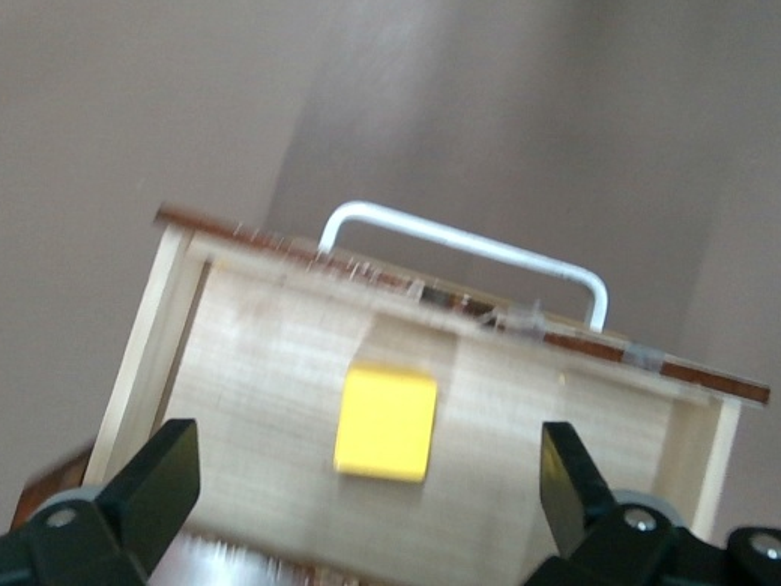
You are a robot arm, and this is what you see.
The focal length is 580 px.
Q: how wide is the small bright yellow block, more than 4 inches? Reply YES or NO.
A: NO.
